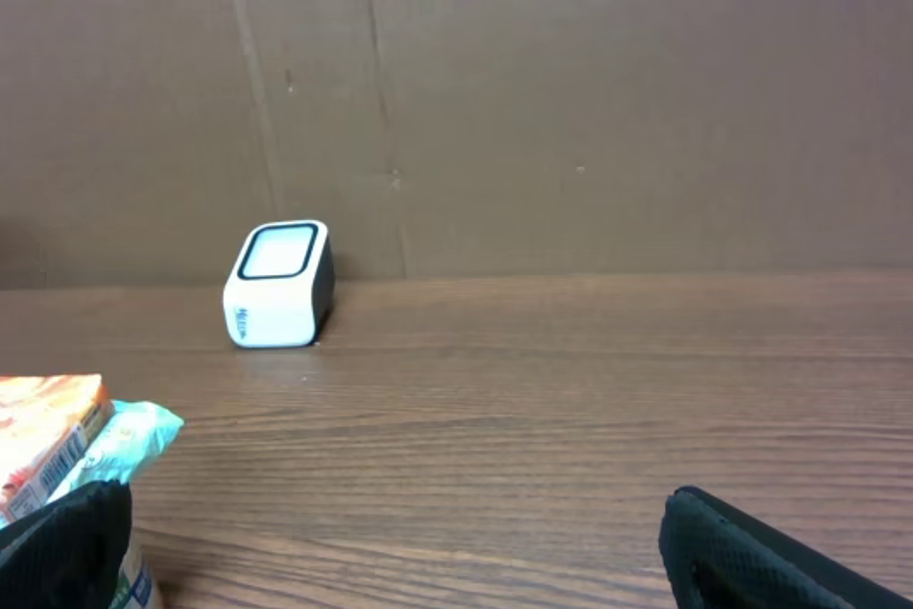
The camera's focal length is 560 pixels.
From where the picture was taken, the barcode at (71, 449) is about 9 inches away.
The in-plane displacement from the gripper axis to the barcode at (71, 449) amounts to 5 inches left and 3 inches down.
